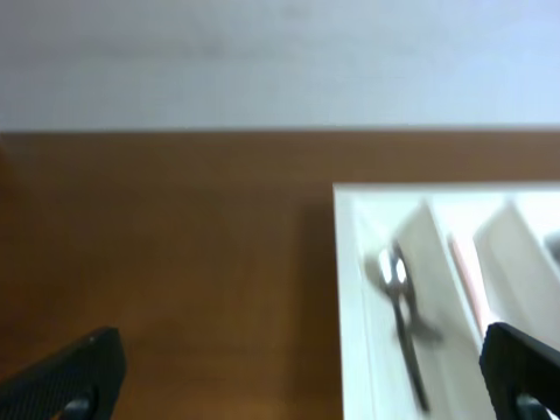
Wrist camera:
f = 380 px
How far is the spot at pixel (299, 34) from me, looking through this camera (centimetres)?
about 52.5 centimetres
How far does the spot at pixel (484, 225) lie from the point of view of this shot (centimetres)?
about 37.2 centimetres
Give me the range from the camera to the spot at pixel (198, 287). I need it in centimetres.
about 36.7 centimetres
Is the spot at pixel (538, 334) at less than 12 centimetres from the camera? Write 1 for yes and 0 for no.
0
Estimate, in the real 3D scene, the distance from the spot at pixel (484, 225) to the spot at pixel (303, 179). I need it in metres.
about 0.222 metres
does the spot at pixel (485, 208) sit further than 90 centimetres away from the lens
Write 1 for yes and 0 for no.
0
